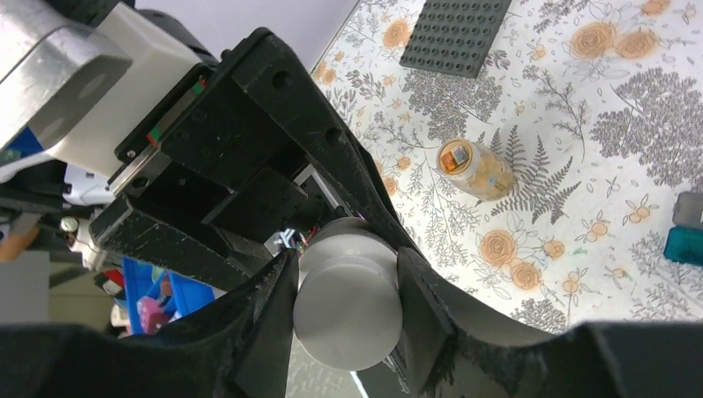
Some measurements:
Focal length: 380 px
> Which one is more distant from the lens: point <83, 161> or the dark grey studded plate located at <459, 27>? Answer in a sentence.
Comparing the dark grey studded plate located at <459, 27> and point <83, 161>, the more distant object is the dark grey studded plate located at <459, 27>.
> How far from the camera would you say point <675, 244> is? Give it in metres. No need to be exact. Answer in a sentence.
In camera coordinates, point <675, 244> has a depth of 0.30 metres.
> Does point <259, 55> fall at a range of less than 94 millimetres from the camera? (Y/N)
N
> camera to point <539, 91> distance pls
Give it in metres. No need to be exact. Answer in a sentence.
Relative to the camera, point <539, 91> sits at a depth of 0.42 metres.
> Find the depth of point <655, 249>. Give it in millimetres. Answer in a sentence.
The distance from the camera to point <655, 249> is 328 millimetres.
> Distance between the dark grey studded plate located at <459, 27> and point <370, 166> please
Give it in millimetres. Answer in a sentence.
A string stretched from the dark grey studded plate located at <459, 27> to point <370, 166> would measure 373 millimetres.
